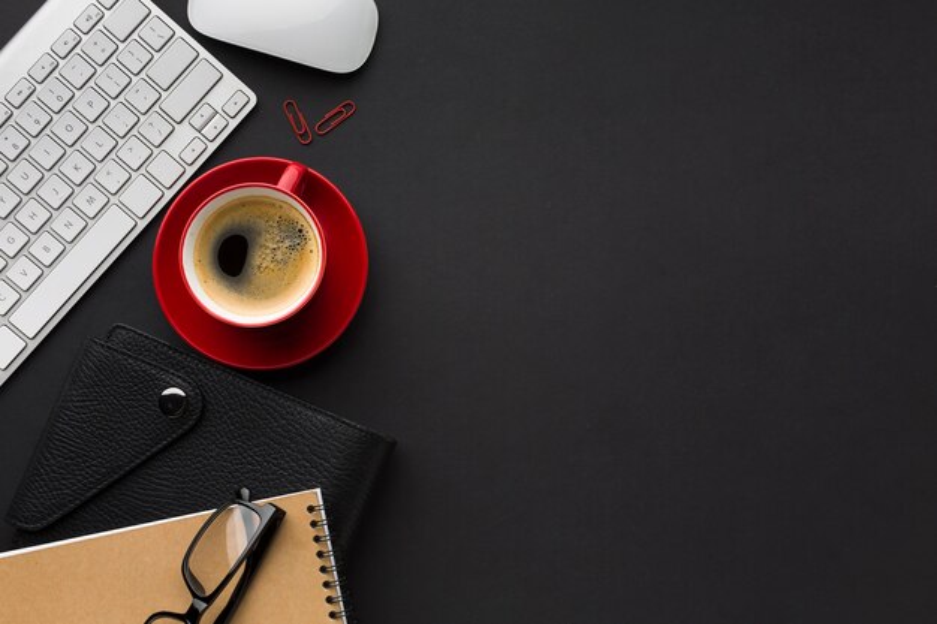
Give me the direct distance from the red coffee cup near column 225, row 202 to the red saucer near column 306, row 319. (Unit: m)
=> 0.079
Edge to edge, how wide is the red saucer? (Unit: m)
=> 0.119
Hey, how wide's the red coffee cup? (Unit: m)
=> 0.079
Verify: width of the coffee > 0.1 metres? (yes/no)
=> No.
